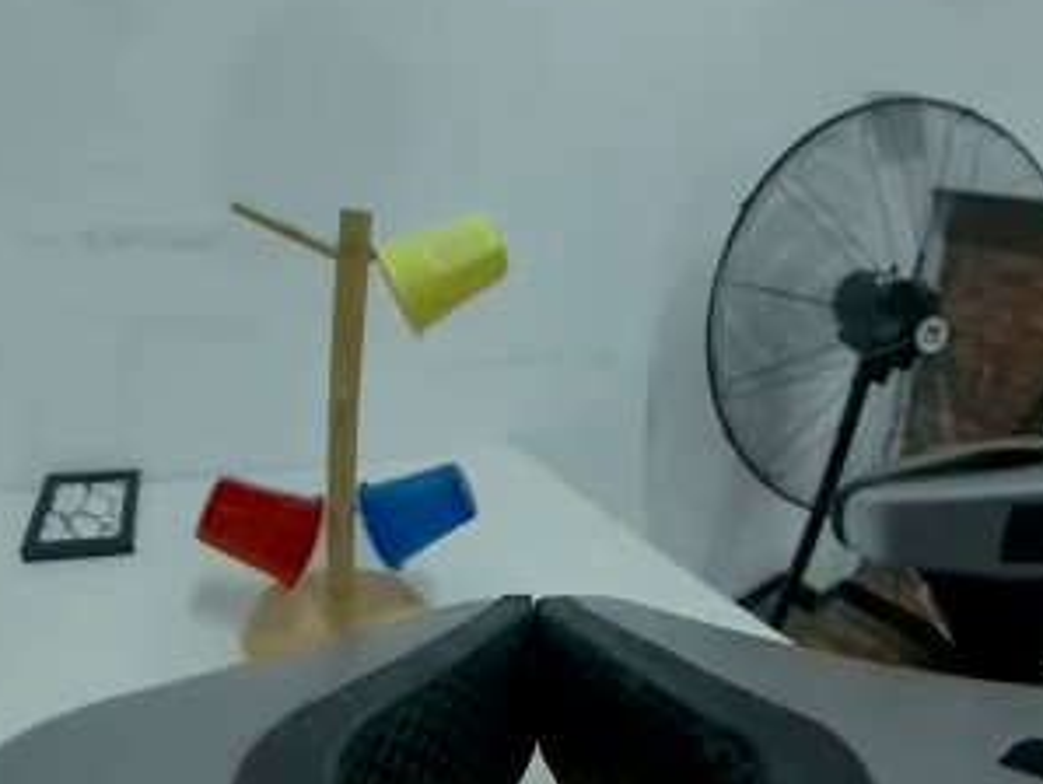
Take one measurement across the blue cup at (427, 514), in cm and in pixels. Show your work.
Actual size ≈ 8.3 cm
Edge pixels: (366, 531), (474, 502)
Size in pixels = √((474 - 366)² + (531 - 502)²) = 112 px
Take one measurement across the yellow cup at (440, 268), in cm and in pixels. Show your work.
Actual size ≈ 8.1 cm
Edge pixels: (394, 292), (503, 238)
Size in pixels = √((503 - 394)² + (292 - 238)²) = 122 px
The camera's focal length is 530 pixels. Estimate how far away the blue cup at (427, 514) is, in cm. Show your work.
Distance from the camera = focal length · actual size / size in pixels = 530 · 8.3 / 112 = 39.3 cm
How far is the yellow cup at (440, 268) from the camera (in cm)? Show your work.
Distance from the camera = focal length · actual size / size in pixels = 530 · 8.1 / 122 = 35.2 cm
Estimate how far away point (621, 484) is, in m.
1.031
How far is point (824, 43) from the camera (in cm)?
108.7
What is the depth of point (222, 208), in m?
0.540
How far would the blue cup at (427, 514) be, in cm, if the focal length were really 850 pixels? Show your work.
Distance from the camera = focal length · actual size / size in pixels = 850 · 8.3 / 112 = 63.0 cm
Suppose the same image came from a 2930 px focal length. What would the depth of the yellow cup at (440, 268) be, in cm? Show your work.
Distance from the camera = focal length · actual size / size in pixels = 2930 · 8.1 / 122 = 194.5 cm
